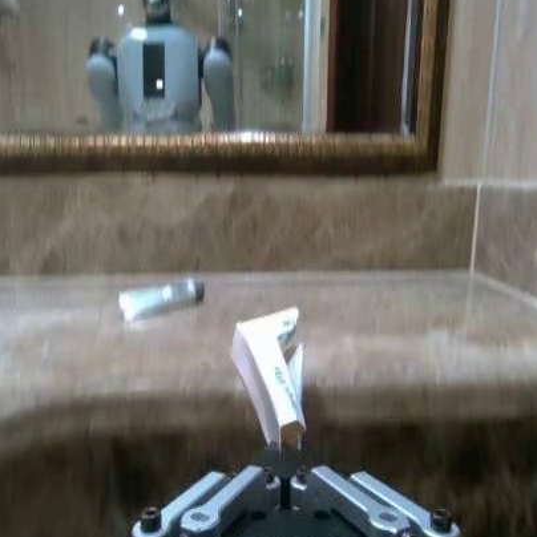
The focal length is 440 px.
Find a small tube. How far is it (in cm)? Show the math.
Location: (162, 299)
Edges: (120, 308), (204, 291)
Size in the image = √((204 − 120)² + (308 − 291)²) = 86 px
Real size ≈ 11.6 cm
Distance = focal length × real size ÷ size in the image = 440 × 11.6 ÷ 86 = 59.3 cm
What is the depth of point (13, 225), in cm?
72.3
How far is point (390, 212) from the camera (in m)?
0.759
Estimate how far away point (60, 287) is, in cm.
68.5
